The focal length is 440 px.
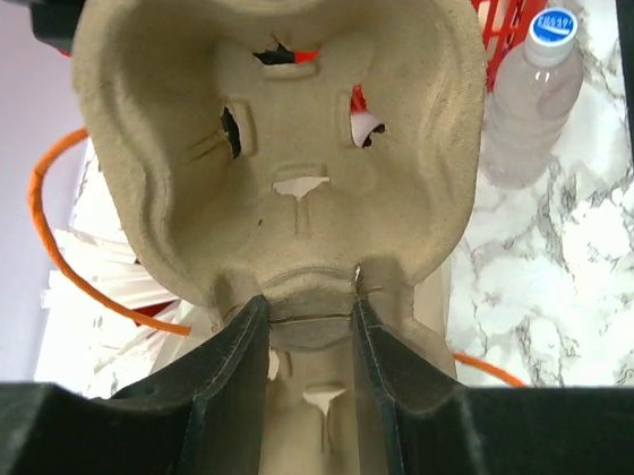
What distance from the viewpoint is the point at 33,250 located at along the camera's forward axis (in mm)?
597

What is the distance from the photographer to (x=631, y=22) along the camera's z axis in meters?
0.49

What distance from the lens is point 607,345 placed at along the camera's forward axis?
0.40m

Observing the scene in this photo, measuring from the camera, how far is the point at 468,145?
4.80 inches

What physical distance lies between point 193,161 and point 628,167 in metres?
0.47

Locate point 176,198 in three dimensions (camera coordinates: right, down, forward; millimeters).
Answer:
(-41, -11, 132)

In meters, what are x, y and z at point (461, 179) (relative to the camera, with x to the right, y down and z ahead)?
(0.042, -0.017, 0.127)

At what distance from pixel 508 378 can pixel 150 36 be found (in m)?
0.43

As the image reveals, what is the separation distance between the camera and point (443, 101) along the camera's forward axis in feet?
0.39

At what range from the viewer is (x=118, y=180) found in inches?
4.72

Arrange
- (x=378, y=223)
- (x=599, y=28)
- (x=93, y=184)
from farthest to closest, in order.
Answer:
(x=93, y=184) → (x=599, y=28) → (x=378, y=223)

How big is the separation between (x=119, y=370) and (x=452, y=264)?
16.60 inches

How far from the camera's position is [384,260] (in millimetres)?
145

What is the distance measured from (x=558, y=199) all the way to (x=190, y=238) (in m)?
0.43

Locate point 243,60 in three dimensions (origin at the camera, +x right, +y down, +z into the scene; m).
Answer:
(-0.023, -0.056, 0.143)

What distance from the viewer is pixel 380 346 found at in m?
0.10

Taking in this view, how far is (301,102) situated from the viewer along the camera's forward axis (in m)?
0.15

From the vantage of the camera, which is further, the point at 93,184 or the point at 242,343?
the point at 93,184

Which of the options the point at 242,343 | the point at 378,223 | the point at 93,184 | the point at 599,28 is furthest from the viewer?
the point at 93,184

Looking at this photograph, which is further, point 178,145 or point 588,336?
point 588,336

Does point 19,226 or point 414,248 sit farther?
point 19,226

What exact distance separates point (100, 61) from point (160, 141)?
0.078 ft
